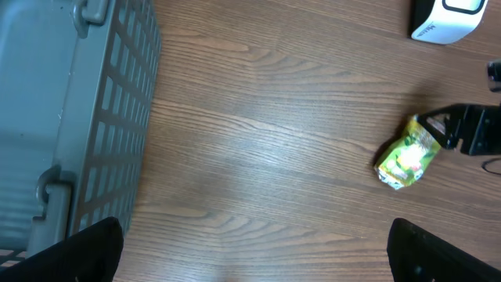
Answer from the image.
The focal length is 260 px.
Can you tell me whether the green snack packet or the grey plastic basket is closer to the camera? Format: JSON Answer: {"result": "grey plastic basket"}
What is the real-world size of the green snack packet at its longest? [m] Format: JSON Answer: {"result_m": 0.11}
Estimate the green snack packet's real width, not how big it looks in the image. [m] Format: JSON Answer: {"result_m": 0.06}
